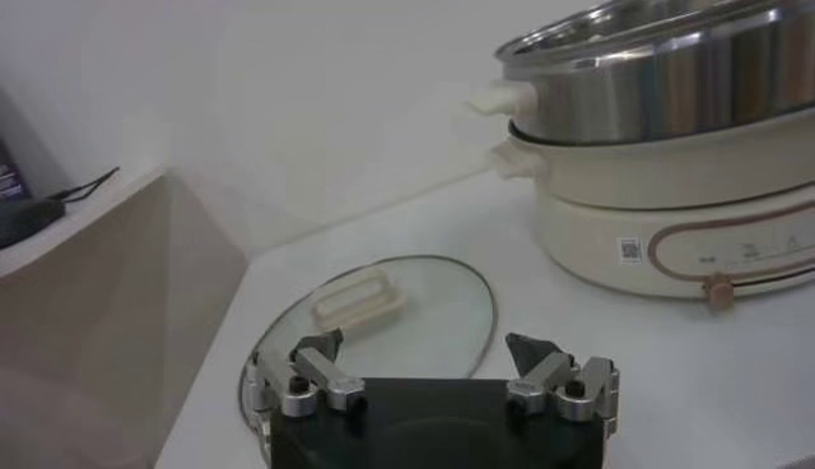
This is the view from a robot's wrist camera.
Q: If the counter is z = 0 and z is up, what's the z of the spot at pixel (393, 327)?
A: ~0.0 inches
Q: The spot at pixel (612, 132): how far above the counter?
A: ~6.2 inches
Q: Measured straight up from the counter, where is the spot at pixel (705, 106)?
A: ~6.6 inches
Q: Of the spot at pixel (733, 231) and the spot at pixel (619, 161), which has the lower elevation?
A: the spot at pixel (733, 231)
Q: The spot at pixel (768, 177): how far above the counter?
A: ~4.4 inches
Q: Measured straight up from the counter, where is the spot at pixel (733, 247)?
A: ~2.4 inches
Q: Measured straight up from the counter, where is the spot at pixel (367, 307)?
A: ~1.5 inches
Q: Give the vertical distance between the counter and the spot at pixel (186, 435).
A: ~0.0 inches
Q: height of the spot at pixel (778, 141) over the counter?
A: ~5.3 inches
